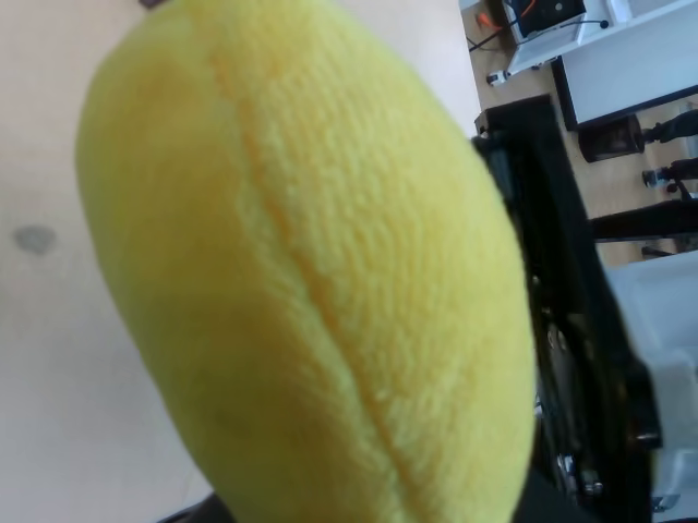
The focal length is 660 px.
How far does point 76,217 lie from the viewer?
41.6 cm

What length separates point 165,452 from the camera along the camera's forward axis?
0.437 m

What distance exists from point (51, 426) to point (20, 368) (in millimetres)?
38

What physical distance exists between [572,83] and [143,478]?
11.597 ft

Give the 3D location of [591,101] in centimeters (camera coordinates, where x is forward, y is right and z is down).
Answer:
(352.2, 125.6, -84.7)

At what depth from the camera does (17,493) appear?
1.187 feet

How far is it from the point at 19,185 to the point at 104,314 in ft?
0.298

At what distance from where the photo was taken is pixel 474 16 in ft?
9.416

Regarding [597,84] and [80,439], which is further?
[597,84]

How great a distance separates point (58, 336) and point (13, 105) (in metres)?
0.139

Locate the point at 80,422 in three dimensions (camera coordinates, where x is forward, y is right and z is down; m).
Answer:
(0.396, -0.160, 0.094)

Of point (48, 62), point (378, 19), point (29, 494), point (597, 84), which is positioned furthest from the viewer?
point (597, 84)

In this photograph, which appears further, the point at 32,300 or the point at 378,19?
the point at 378,19

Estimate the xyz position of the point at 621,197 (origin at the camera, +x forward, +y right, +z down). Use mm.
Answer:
(4025, 1613, -392)

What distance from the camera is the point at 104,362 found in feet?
1.357

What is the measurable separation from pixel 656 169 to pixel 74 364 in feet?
15.154

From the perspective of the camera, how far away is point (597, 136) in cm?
365.9

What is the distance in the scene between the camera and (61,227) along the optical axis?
40.7cm

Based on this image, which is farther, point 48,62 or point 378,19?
point 378,19

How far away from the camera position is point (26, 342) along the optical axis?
37.9cm

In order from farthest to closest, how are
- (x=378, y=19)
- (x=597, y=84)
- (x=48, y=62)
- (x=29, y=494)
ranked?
1. (x=597, y=84)
2. (x=378, y=19)
3. (x=48, y=62)
4. (x=29, y=494)

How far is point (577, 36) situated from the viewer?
2.818m

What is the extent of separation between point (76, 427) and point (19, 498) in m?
0.048
